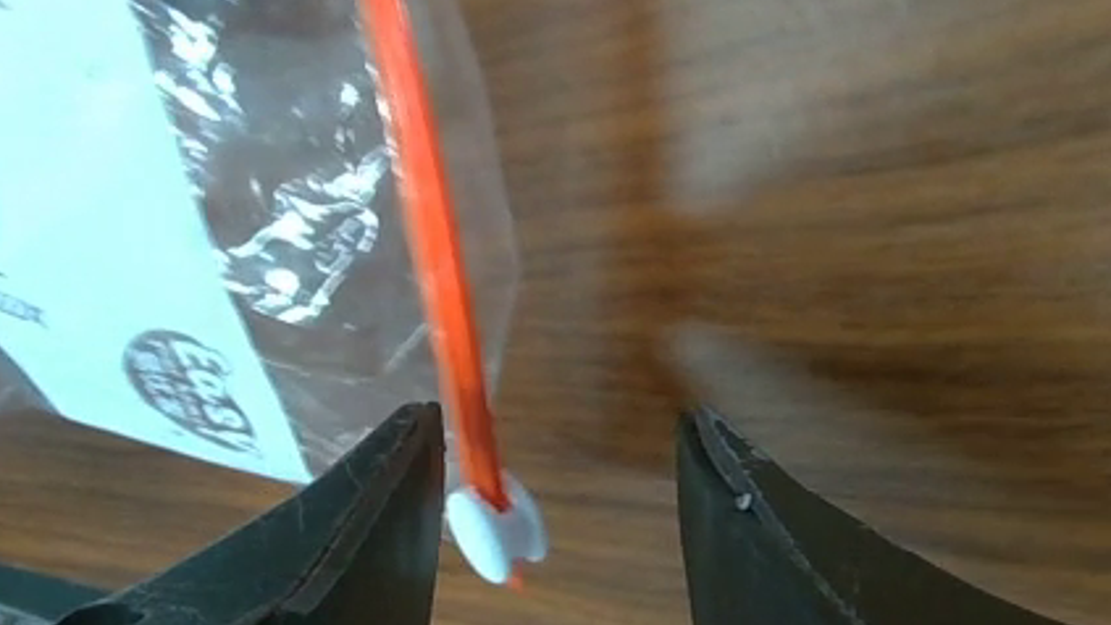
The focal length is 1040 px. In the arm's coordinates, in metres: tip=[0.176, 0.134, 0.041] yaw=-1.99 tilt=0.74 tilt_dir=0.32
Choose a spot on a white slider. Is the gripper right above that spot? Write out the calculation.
White slider: pixel (492, 534)
Going straight down, the gripper lands at: (657, 350)
Offset right in the picture ≈ -0.009 m
Offset up in the picture ≈ -0.018 m
Picture right, in the arm's axes = (cos(yaw), sin(yaw)) = (cos(-1.99), sin(-1.99)) = (-0.407, -0.913)
Picture up, in the arm's axes = (-sin(yaw), cos(yaw)) = (0.913, -0.407)
Move = offset right * picture right + offset up * picture up = -0.009 * (-0.407, -0.913) + (-0.018) * (0.913, -0.407) = (-0.013, 0.016) m
Goal = tip + move = (0.176, 0.134) + (-0.013, 0.016) = (0.163, 0.150) m
Distance to move = sqrt((-0.013)^2 + 0.016^2) = 0.021 m
Lined up (within 0.02 m)? 0.021 >= 0.02, so no
